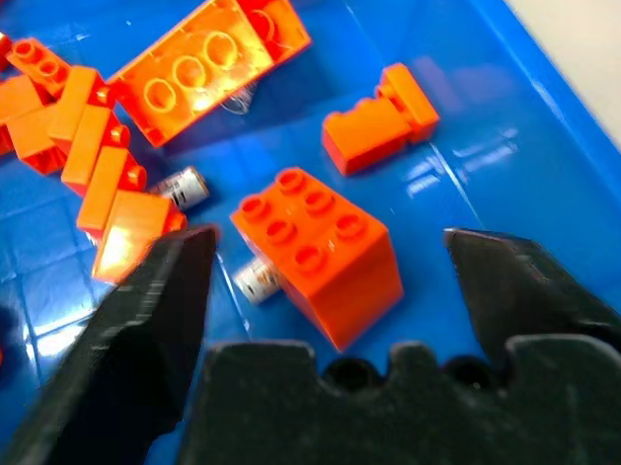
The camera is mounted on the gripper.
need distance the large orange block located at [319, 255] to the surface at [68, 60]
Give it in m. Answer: approximately 0.159 m
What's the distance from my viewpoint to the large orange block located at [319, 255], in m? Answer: approximately 0.105 m
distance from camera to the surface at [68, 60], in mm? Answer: approximately 176 mm
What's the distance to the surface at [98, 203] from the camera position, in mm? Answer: approximately 123 mm
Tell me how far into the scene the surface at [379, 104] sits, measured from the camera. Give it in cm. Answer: approximately 15.3 cm
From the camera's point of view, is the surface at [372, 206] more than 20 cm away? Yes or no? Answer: no
